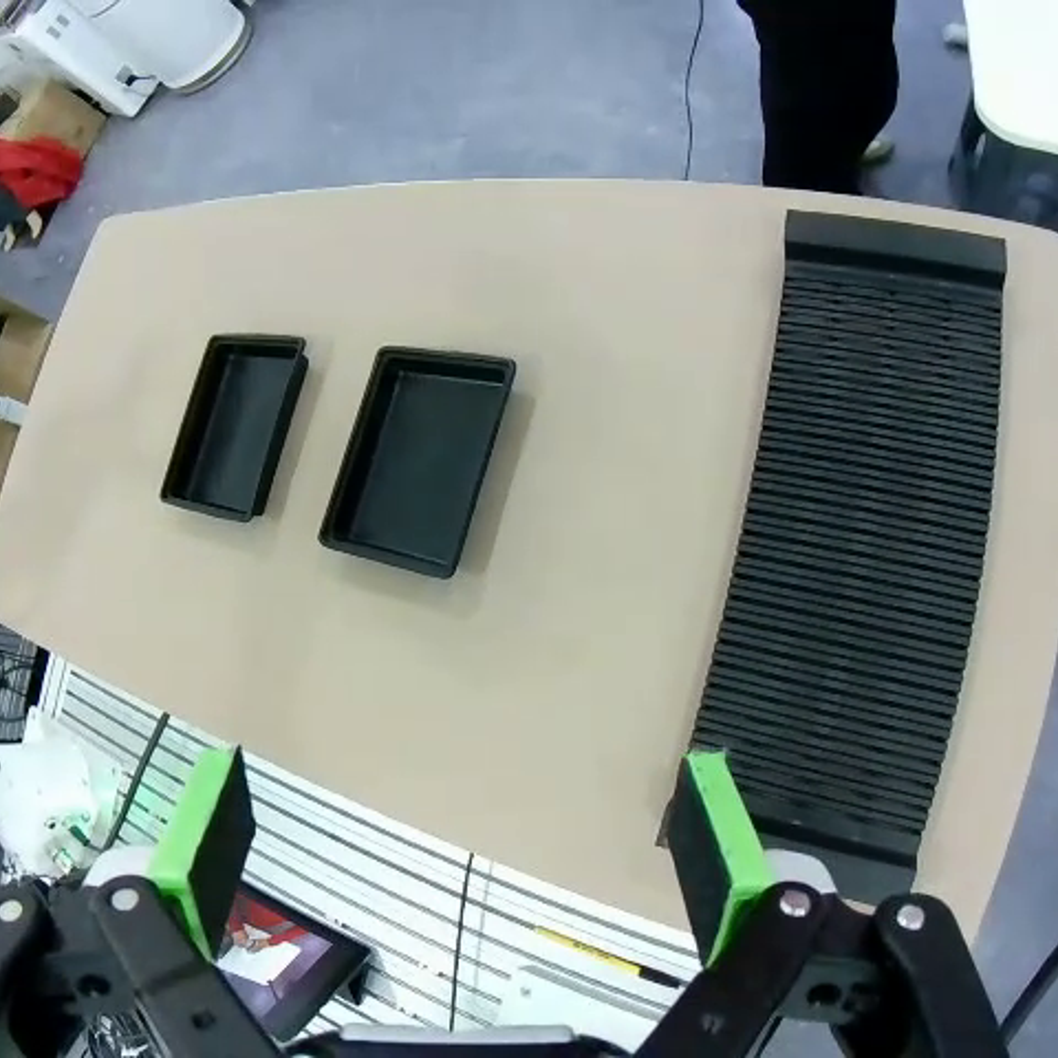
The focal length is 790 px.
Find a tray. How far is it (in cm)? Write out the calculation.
Location: (241, 406)
Opposite edges: (209, 511), (262, 336)
Span in the image = sqrt((262 - 209)^2 + (511 - 336)^2) = 183 px
Physical span: about 19.0 cm
Depth = focal length * physical span / span in the image = 790 * 19.0 / 183 = 82.0 cm
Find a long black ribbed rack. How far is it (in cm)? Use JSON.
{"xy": [838, 662], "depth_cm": 48.7}
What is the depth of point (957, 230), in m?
0.47
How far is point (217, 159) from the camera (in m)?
2.31
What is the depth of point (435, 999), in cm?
71.6
